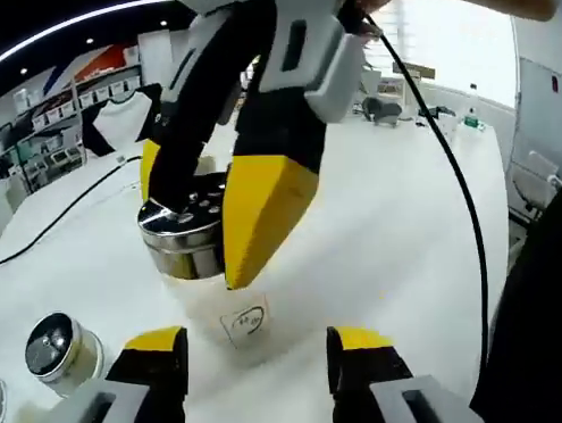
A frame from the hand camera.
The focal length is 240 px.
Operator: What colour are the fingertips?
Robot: Yellow
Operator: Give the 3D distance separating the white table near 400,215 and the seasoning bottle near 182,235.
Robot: around 0.280 meters
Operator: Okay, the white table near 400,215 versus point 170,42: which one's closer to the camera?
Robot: the white table near 400,215
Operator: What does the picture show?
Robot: A gripper with yellow tips holds a metal-lidded jar over a white table, with another similar jar nearby and shelves in the background.
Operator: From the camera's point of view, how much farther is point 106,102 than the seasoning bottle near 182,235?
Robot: around 0.785 meters
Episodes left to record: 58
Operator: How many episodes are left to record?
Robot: There are 58 episodes left to record.
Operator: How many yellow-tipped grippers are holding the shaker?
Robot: One
